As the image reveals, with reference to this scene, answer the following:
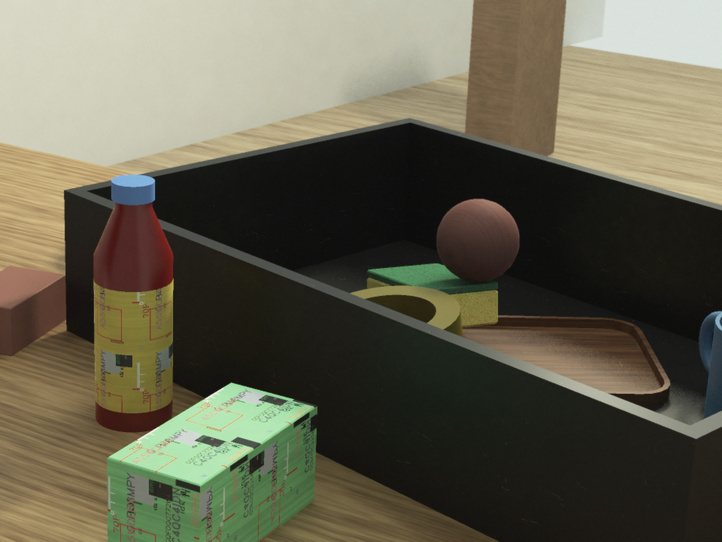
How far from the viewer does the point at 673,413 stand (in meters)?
1.244

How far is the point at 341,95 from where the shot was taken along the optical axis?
202.17 inches

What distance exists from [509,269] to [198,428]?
556mm

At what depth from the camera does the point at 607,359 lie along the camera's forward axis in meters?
1.332

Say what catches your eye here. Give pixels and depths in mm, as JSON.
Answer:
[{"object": "bottle", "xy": [133, 312], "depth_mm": 1149}, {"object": "box", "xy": [216, 471], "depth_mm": 973}]

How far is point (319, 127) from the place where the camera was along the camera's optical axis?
4.873 metres

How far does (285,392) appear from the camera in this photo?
1.172m

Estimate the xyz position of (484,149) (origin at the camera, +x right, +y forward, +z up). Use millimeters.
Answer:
(113, 1511, 111)

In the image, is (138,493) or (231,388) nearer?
(138,493)

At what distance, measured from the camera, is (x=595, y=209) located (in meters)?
1.435

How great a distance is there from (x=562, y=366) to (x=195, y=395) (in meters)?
0.293

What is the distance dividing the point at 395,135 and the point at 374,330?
0.499 m

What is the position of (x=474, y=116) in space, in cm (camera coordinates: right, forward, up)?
(30.6, 447.7, 41.8)

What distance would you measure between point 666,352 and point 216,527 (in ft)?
1.683

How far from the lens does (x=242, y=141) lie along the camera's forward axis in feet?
15.370

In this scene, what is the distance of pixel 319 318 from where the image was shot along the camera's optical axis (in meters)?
1.130

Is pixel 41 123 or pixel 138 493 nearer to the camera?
pixel 138 493

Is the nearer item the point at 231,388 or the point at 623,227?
the point at 231,388
